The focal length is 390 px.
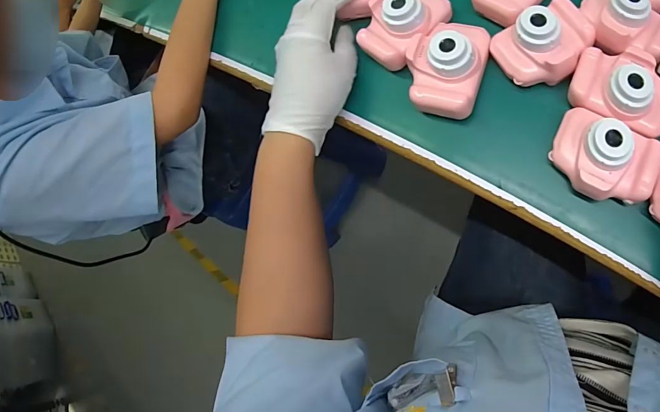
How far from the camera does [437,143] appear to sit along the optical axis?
306mm

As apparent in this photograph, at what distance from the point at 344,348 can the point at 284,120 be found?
0.192m

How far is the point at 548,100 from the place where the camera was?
262 mm

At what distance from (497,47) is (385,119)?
4.51 inches

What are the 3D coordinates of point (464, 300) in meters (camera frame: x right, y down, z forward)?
(0.162, 0.116, 0.442)

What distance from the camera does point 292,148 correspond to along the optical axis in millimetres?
318

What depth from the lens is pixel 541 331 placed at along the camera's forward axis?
0.271 m

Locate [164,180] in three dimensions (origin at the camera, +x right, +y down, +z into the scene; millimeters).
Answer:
(-283, -45, 609)

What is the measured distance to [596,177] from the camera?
21.3 cm

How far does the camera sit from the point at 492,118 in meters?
0.284

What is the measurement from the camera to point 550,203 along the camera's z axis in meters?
0.259

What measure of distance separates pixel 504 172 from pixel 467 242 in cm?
22.1

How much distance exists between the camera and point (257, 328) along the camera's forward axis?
327mm

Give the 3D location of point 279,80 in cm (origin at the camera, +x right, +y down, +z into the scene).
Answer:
(-4.8, -10.8, 32.6)

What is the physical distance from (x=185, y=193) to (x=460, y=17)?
530 mm

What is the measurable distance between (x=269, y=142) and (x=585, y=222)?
0.265 meters

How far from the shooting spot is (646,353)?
0.225 m
